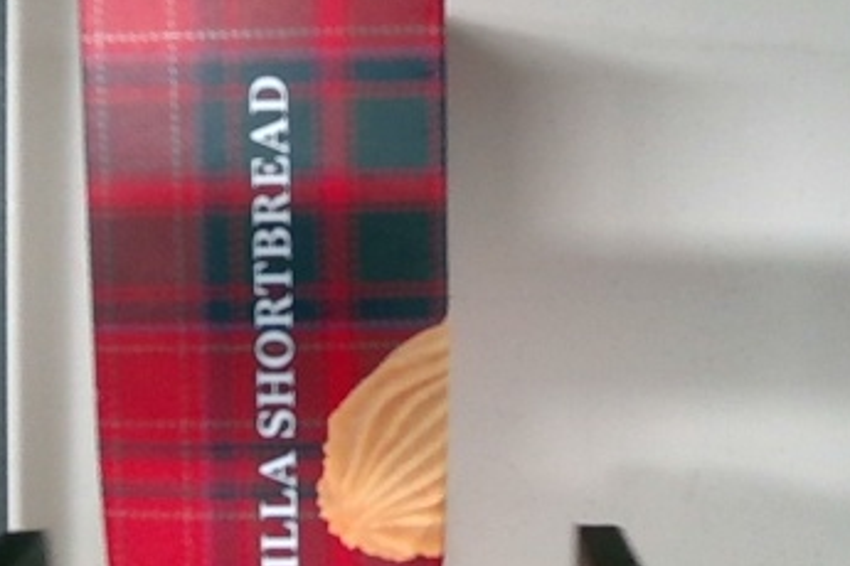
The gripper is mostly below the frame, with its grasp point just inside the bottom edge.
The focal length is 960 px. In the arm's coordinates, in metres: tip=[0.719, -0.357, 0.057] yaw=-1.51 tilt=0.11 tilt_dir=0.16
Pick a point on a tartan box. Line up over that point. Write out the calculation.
Tartan box: pixel (262, 18)
Where the gripper would land: (305, 539)
Gap right in the image: about 0.001 m
Gap up in the image: about 0.079 m
Image right, in the arm's axes = (cos(yaw), sin(yaw)) = (cos(-1.51), sin(-1.51)) = (0.061, -0.998)
Image up, in the arm's axes = (-sin(yaw), cos(yaw)) = (0.998, 0.061)
Move = gap right * image right + gap up * image up = 0.001 * (0.061, -0.998) + 0.079 * (0.998, 0.061) = (0.079, 0.004) m
New position = tip + move = (0.719, -0.357) + (0.079, 0.004) = (0.798, -0.353) m
Length of the move = sqrt(0.079^2 + 0.004^2) = 0.079 m
Already lined up (within 0.02 m)? 0.079 >= 0.02, so no
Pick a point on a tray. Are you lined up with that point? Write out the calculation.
Tray: pixel (804, 62)
Where the gripper would land: (305, 539)
Gap right in the image: about 0.105 m
Gap up in the image: about 0.086 m
Image right, in the arm's axes = (cos(yaw), sin(yaw)) = (cos(-1.51), sin(-1.51)) = (0.061, -0.998)
Image up, in the arm's axes = (-sin(yaw), cos(yaw)) = (0.998, 0.061)
Move = gap right * image right + gap up * image up = 0.105 * (0.061, -0.998) + 0.086 * (0.998, 0.061) = (0.092, -0.100) m
New position = tip + move = (0.719, -0.357) + (0.092, -0.100) = (0.811, -0.457) m
Length of the move = sqrt(0.092^2 + (-0.100)^2) = 0.136 m
Lined up (within 0.02 m)? 0.136 >= 0.02, so no
